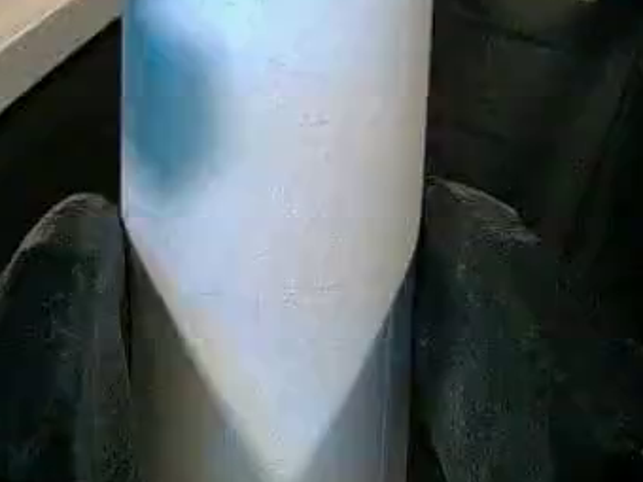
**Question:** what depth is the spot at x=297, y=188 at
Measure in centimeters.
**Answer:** 9 centimeters

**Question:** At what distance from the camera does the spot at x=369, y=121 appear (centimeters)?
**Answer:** 9 centimeters

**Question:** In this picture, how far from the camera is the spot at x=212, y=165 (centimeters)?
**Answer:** 9 centimeters

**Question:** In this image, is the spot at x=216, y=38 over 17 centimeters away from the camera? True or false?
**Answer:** False

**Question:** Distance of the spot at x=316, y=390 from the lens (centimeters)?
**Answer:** 9 centimeters

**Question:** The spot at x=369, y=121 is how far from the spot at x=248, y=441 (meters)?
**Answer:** 0.04 meters

